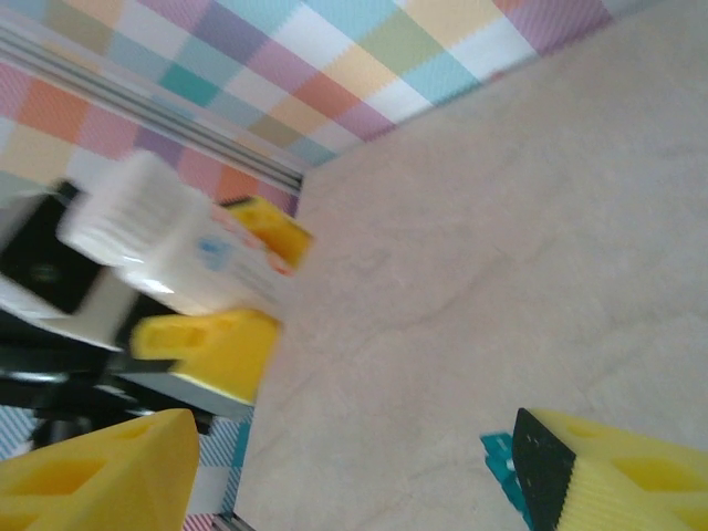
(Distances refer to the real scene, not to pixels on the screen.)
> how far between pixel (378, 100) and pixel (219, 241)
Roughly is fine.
approx. 615 mm
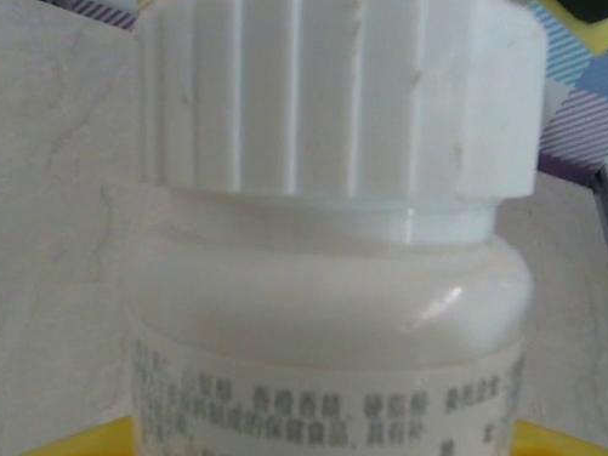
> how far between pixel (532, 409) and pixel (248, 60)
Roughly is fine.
approx. 357 mm
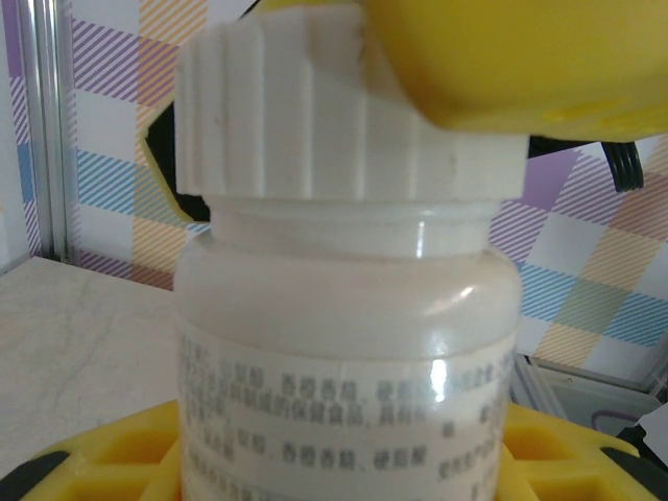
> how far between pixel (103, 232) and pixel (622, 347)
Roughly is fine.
approx. 876 mm
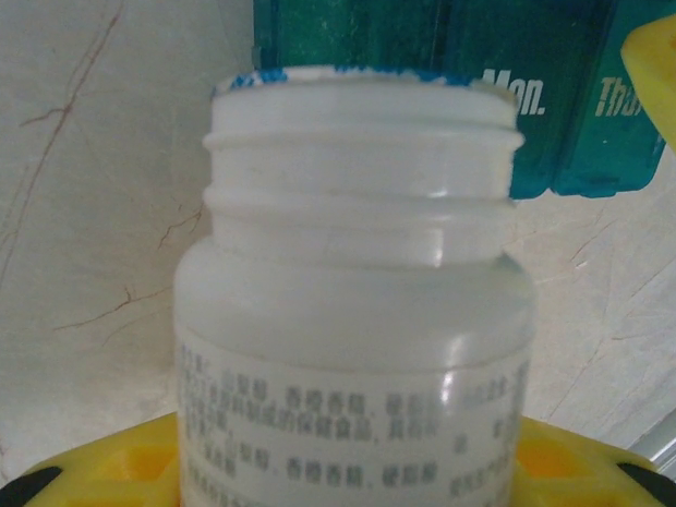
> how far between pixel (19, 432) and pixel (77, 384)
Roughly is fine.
approx. 18 mm
